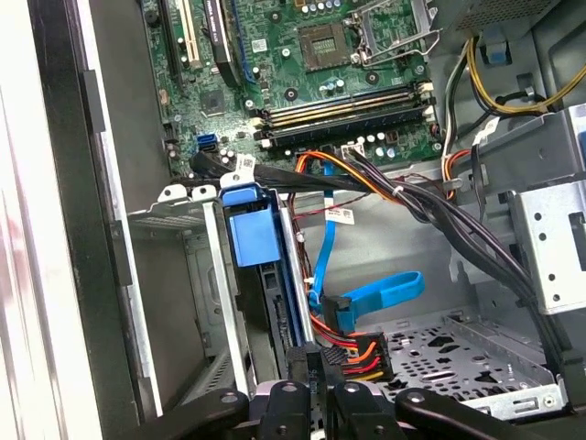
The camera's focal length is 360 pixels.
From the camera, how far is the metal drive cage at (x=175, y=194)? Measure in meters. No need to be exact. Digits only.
0.19

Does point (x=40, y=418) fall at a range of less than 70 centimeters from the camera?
Yes

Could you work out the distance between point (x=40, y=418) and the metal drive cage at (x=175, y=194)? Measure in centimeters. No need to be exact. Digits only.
31

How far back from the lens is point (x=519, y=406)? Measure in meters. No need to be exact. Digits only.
0.17

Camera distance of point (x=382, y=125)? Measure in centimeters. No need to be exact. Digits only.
32

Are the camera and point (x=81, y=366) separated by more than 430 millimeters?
No

